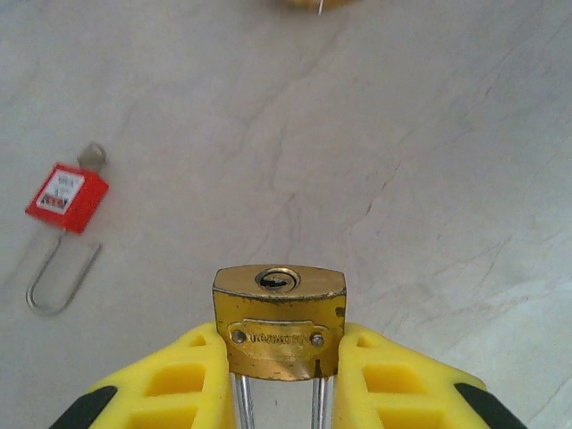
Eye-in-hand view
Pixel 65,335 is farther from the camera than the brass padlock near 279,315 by 0.15 m.
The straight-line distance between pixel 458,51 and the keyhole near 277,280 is 0.31 m.
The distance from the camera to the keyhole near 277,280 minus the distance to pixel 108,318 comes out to -0.15 m.
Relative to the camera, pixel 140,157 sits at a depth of 0.29 m.
